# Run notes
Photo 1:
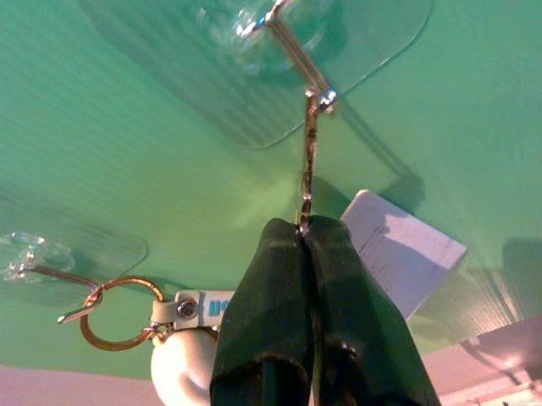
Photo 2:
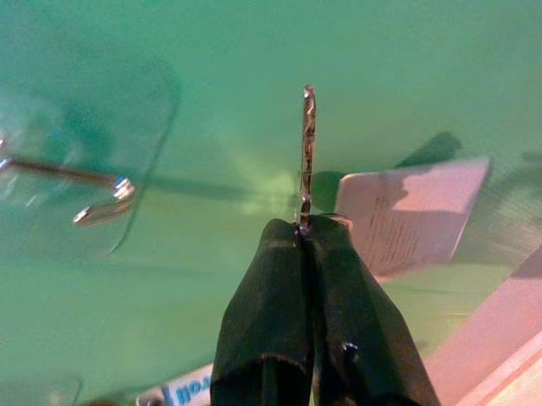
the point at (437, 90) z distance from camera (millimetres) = 106
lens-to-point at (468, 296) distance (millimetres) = 259
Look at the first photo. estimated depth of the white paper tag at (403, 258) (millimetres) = 127
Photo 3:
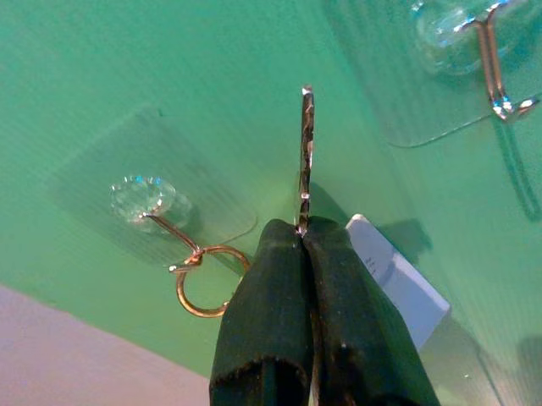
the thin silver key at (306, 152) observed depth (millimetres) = 85
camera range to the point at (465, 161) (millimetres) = 96
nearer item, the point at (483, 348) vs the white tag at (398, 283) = white tag at (398, 283)
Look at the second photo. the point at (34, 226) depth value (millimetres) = 77
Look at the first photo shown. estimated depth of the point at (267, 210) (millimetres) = 106
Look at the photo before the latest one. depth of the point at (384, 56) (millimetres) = 91
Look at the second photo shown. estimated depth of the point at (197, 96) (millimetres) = 77
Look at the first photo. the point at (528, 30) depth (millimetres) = 75
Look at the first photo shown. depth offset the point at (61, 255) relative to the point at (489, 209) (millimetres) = -21
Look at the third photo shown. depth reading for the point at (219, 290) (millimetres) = 139
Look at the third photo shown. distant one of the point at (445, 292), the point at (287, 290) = point at (445, 292)
